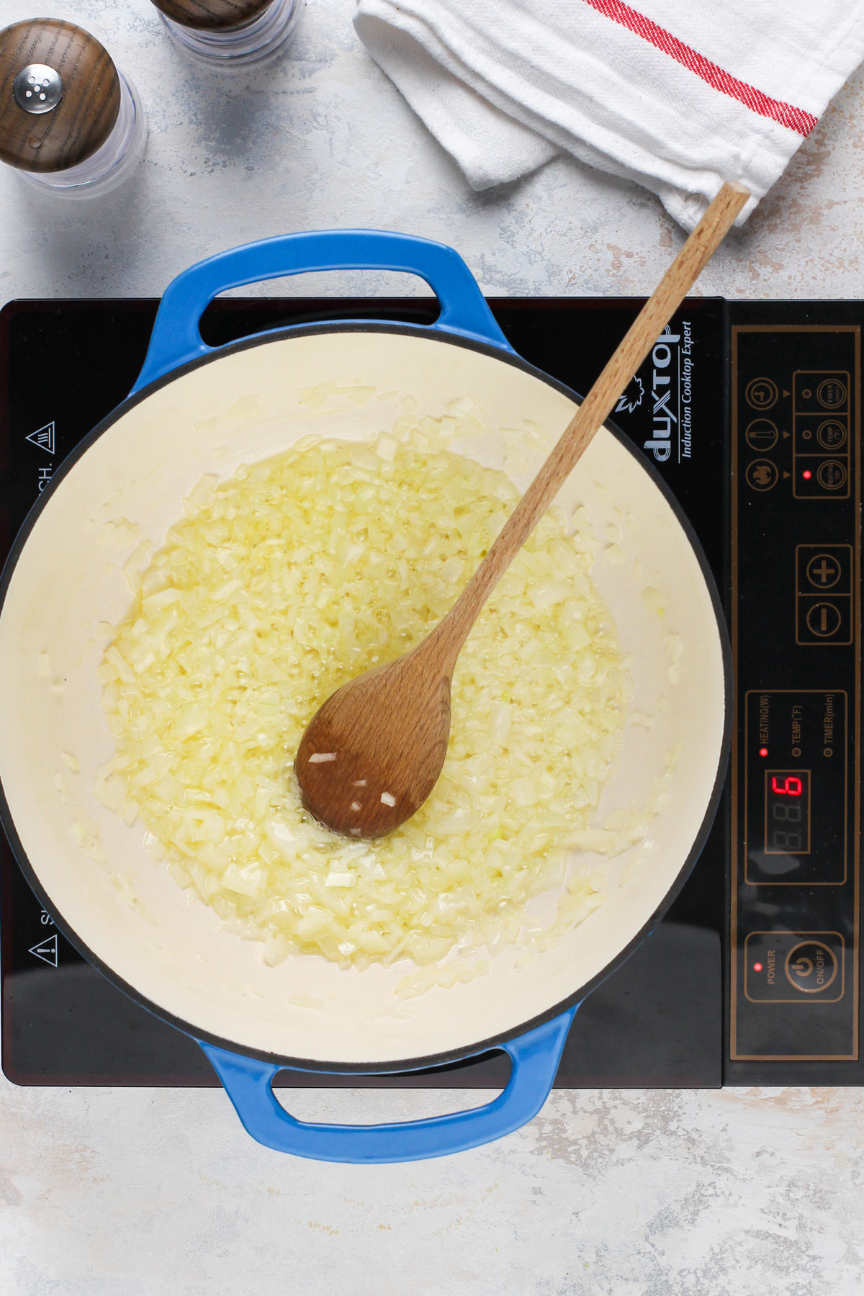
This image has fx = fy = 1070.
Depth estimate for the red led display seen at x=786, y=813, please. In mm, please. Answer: ~413 mm
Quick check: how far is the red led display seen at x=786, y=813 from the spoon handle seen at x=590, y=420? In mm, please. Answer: ~180 mm
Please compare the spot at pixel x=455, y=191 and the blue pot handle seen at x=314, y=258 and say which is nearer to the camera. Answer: the blue pot handle seen at x=314, y=258
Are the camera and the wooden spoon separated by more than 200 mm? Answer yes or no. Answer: yes
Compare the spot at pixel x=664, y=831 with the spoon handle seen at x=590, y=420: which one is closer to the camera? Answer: the spoon handle seen at x=590, y=420
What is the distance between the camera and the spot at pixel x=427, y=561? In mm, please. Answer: ~415 mm
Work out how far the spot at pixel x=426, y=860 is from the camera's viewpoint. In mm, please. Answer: ~426 mm
